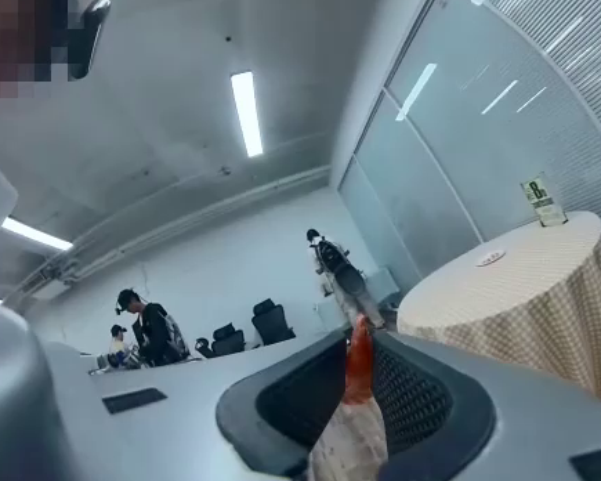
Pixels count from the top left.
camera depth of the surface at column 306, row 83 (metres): 2.59
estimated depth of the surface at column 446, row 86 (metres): 1.00
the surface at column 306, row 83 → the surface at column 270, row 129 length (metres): 0.95
